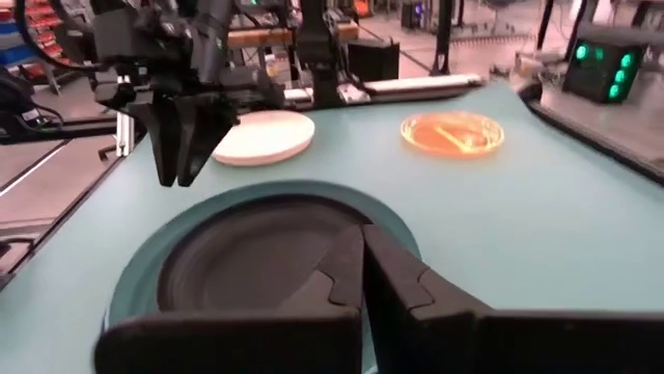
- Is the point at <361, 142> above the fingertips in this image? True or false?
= true
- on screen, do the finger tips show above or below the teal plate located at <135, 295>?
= above
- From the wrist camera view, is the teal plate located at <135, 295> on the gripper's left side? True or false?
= true
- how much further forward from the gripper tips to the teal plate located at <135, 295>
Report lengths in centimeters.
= 12.1
